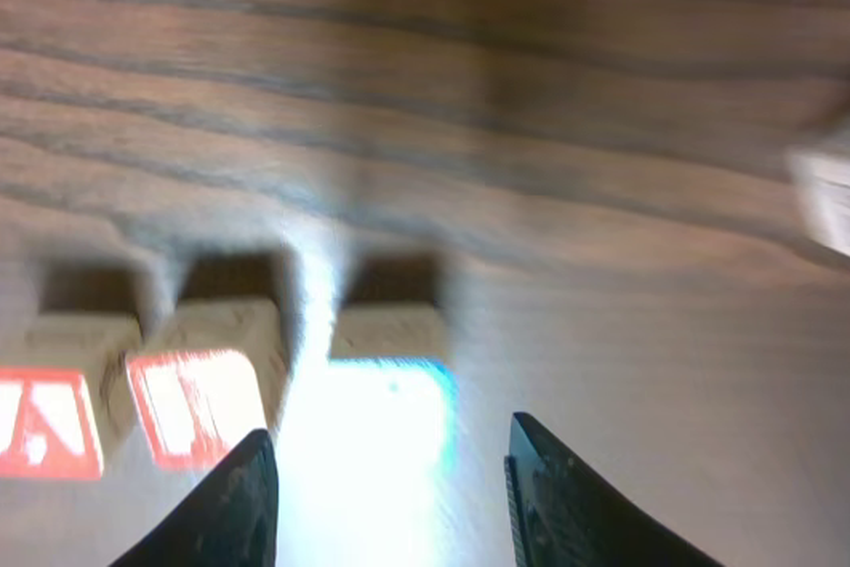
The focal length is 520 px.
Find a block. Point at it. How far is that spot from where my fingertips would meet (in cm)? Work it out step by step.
Where the fingertips would meet: at (376, 467), depth ≈ 9.5 cm
Block: at (47, 393), depth ≈ 12.0 cm
Forward = object depth - fingertip depth = 12.0 - 9.5 = 2.5 cm
Right of the fingertips ≈ -7.7 cm
Down from the fingertips ≈ -0.8 cm
Total distance = √(forward² + right² + down²) = √(2.5² + (-7.7)² + (-0.8)²) = 8.1 cm
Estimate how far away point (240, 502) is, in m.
0.074
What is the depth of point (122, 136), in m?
0.127
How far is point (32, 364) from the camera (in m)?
0.123
